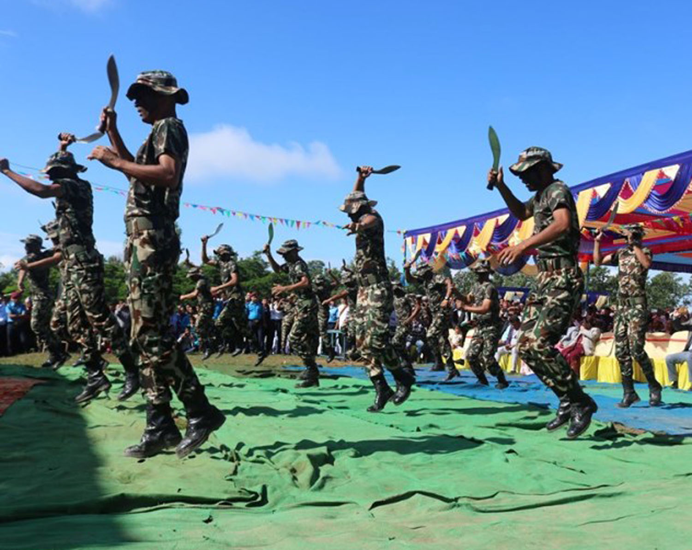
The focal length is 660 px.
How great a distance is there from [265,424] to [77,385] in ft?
12.8

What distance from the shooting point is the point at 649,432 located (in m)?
5.46

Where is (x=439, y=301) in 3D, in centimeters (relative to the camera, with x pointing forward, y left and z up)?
(1177, -168, -47)

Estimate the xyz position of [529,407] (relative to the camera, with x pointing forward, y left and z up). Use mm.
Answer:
(6801, -1900, -1366)

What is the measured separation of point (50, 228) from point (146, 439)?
553 cm

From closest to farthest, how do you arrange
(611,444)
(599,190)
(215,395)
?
1. (611,444)
2. (215,395)
3. (599,190)

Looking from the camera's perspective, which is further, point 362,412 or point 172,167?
point 362,412

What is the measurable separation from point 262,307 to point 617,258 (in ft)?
40.5

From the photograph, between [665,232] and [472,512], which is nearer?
[472,512]

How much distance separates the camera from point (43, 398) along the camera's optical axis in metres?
6.50

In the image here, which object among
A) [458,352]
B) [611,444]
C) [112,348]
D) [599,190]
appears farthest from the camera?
[458,352]

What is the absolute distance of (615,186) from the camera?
13.0 metres

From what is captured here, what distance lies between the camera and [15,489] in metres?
3.10

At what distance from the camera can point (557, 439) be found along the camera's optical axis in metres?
4.95

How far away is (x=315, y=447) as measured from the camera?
13.7 ft

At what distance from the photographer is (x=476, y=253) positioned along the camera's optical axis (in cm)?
1852

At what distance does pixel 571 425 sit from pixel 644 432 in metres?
1.16

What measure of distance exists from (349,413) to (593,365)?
7.95 metres

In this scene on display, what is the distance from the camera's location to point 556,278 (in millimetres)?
4848

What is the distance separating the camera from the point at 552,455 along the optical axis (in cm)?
429

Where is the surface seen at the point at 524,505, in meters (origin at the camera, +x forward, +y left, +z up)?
(3.05, -0.83, -1.07)

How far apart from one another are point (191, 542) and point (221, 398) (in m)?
4.71
